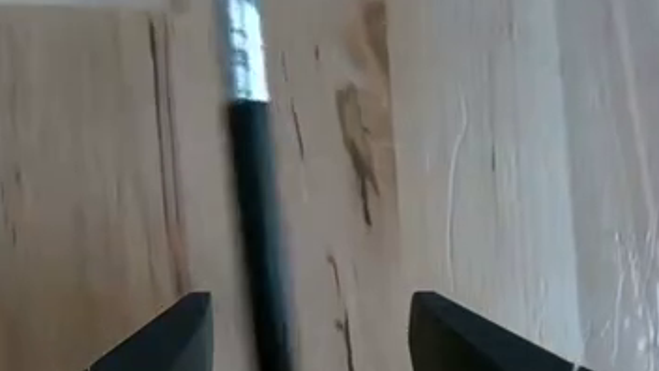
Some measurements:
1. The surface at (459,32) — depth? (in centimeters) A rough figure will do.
15 centimeters
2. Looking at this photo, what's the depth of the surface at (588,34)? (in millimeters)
157 millimeters
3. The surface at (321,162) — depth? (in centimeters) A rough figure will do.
13 centimeters
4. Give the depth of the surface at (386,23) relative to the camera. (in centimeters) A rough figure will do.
14 centimeters
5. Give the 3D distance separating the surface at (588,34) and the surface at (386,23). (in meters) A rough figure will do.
0.05 meters
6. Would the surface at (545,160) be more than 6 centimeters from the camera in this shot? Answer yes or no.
Yes
